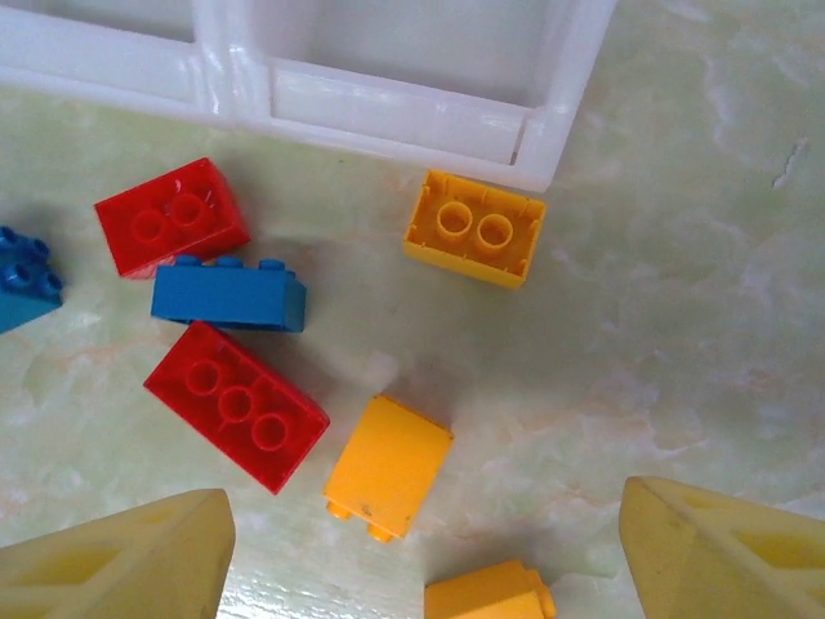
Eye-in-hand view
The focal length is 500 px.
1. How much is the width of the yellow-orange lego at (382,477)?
I'd put it at 3.1 centimeters.
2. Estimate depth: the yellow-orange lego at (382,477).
Around 16.9 centimeters.
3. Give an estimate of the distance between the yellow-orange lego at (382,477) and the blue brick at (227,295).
Roughly 8.4 centimeters in a straight line.
